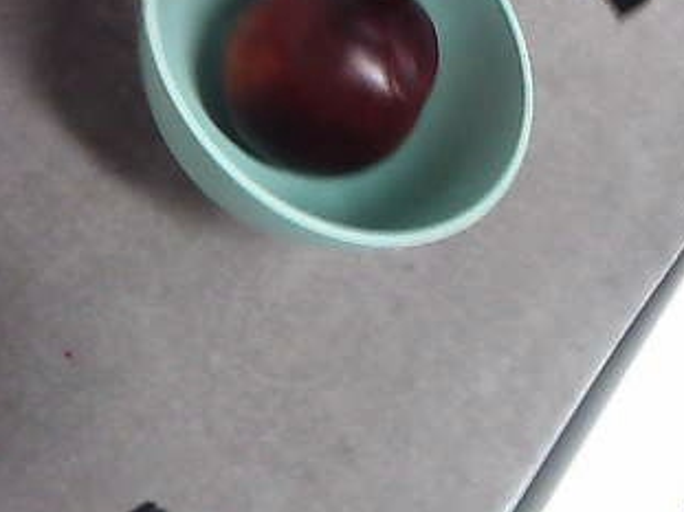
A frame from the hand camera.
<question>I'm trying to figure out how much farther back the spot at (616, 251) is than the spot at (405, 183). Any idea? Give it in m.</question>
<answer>About 0.060 m further away.</answer>
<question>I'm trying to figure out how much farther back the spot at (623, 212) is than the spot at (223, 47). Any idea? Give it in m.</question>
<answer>About 0.089 m further away.</answer>
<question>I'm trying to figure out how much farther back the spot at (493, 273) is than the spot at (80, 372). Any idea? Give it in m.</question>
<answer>About 0.073 m further away.</answer>
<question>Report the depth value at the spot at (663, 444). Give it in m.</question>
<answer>Roughly 0.391 m from the viewpoint.</answer>
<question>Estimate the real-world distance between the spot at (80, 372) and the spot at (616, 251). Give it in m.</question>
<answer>My estimate is 0.223 m.</answer>
